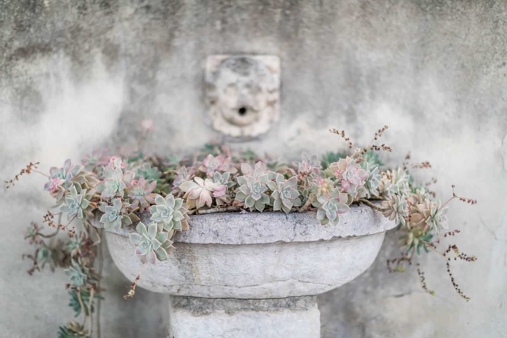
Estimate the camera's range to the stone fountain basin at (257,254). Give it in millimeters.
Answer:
1334mm
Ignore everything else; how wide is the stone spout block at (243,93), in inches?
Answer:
7.9in
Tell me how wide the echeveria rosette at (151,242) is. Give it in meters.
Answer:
0.078m
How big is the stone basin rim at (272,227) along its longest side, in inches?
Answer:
22.9in
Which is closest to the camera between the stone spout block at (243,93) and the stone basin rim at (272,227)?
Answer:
the stone basin rim
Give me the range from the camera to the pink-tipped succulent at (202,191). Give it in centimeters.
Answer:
133.2cm
